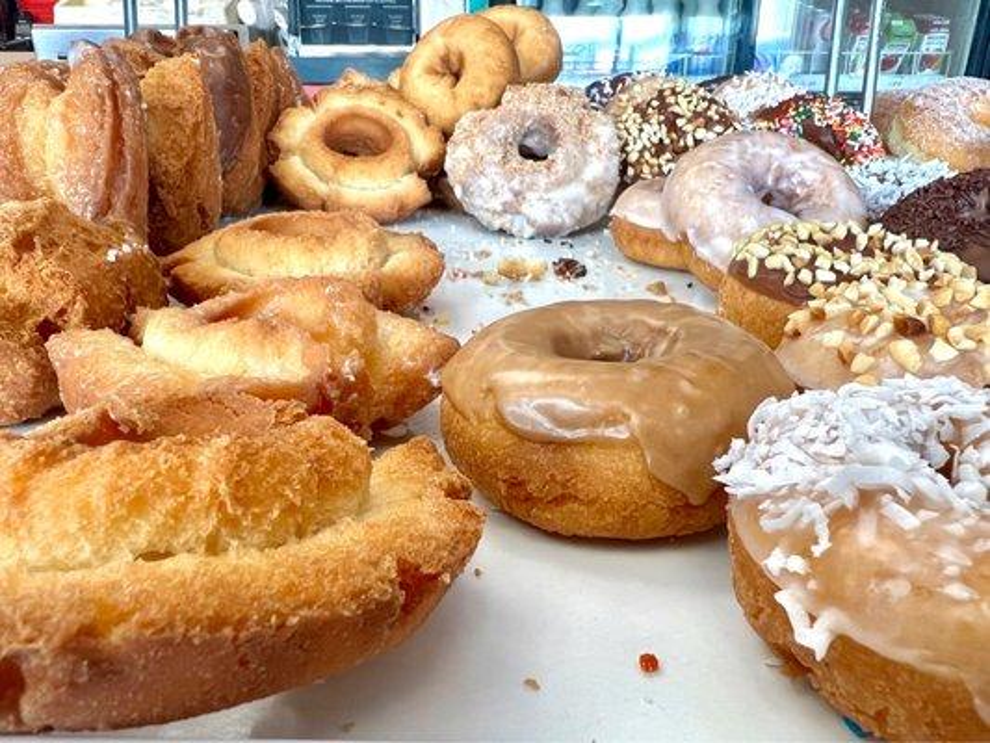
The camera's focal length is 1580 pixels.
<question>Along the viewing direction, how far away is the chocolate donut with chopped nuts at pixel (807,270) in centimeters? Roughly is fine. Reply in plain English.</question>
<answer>The depth is 49cm.</answer>
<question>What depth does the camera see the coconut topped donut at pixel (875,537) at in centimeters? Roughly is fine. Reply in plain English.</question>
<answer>About 32cm.</answer>
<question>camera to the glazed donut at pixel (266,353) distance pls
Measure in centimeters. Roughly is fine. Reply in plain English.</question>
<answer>Maybe 41cm.</answer>
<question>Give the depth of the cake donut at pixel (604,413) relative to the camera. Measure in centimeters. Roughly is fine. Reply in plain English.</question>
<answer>Depth: 38cm.</answer>
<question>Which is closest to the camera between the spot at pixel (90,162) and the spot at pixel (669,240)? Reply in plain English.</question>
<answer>Looks like the spot at pixel (90,162).</answer>
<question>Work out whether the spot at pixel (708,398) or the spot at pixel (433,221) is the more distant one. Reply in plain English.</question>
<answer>The spot at pixel (433,221), by depth.</answer>
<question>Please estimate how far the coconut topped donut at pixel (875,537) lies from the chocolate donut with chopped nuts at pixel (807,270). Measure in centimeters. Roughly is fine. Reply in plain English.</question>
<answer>approx 18cm</answer>
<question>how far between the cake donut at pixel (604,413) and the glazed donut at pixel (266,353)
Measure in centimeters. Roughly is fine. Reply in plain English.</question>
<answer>That's roughly 9cm.</answer>
